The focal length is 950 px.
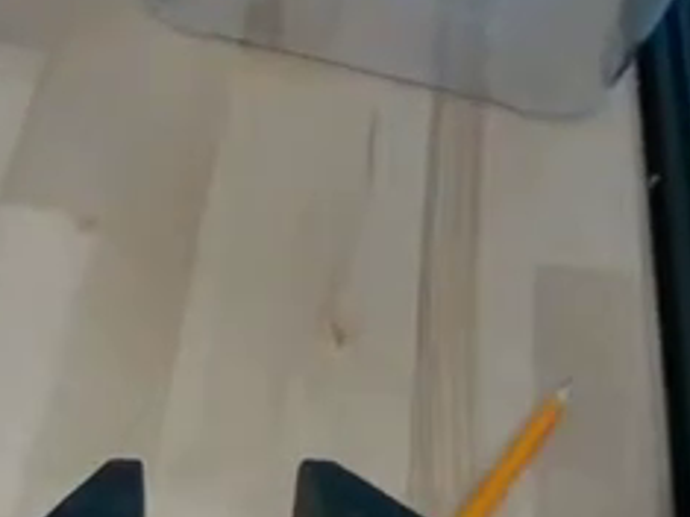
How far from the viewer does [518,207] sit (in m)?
0.451

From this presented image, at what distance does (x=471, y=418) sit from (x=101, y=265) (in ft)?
0.539

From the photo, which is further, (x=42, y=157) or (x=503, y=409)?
(x=42, y=157)

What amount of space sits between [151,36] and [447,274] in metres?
0.197

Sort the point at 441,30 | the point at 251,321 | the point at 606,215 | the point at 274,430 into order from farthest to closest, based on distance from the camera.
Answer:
the point at 441,30, the point at 606,215, the point at 251,321, the point at 274,430

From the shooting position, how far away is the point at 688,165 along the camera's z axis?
1.559 ft

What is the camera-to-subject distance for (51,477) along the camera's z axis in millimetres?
341

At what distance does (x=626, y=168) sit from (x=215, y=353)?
0.697ft

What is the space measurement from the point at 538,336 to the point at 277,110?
0.161 metres

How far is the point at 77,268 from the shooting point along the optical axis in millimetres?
399

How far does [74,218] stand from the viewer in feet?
1.357

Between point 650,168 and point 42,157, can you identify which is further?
point 650,168

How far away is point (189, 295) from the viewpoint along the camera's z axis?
15.69 inches

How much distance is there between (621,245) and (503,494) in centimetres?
13.5

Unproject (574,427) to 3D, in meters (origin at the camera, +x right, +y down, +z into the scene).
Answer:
(0.085, 0.066, 0.389)

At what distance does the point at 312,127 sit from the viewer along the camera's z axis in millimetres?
464

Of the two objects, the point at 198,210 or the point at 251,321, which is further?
the point at 198,210

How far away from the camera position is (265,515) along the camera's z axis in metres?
0.346

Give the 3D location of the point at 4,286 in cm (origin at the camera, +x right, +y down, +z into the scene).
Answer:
(-14.5, 1.1, 38.8)

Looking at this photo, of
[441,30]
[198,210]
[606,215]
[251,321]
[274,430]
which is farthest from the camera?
[441,30]

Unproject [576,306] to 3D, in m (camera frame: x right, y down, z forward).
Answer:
(0.093, 0.021, 0.424)

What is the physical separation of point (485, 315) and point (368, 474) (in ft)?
0.295

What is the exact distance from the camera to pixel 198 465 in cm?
35.3
